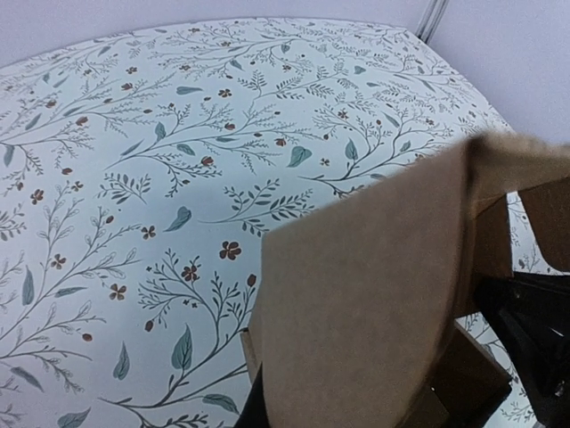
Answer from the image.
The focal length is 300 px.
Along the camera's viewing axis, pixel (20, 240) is 20 cm out.
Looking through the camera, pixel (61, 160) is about 25 cm away.
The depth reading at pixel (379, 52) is 48 cm.
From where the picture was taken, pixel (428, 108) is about 40 cm away.
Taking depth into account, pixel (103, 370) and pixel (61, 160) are 21 cm apart.
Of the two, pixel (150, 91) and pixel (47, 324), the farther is pixel (150, 91).
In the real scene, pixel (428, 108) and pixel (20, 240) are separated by 53 cm, point to point.
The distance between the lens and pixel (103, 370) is 16 cm.
